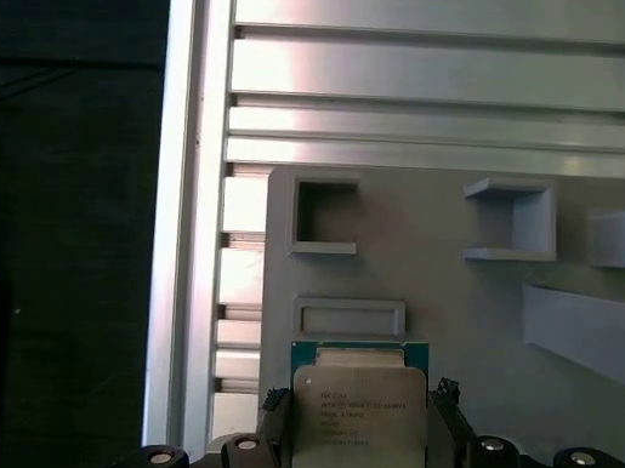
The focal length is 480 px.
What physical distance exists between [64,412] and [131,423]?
15.6 centimetres

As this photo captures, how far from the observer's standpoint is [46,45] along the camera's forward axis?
1.15m

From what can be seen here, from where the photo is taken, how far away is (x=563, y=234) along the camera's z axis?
0.849 ft

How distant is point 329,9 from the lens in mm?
272

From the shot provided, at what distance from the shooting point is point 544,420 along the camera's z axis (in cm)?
25.7

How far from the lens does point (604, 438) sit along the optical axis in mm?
256

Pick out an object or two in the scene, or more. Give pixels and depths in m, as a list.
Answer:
- grey plastic tray (490, 308): 0.259 m
- ribbed silver desk (453, 67): 0.269 m

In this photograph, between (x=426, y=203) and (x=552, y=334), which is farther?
(x=426, y=203)

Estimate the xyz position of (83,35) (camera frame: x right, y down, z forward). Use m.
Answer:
(-0.546, -0.473, 1.142)

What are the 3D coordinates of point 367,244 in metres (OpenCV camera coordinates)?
(0.030, 0.005, 0.262)

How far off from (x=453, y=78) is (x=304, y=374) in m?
0.19

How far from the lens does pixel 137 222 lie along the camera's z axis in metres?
1.12

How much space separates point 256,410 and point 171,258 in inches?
3.76

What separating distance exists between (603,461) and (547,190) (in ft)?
0.47

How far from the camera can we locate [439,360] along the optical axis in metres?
0.26

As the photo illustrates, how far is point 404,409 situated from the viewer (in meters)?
0.15

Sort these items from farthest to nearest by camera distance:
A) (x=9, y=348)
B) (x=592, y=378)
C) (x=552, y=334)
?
(x=9, y=348), (x=592, y=378), (x=552, y=334)

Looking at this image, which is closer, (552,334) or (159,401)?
(552,334)
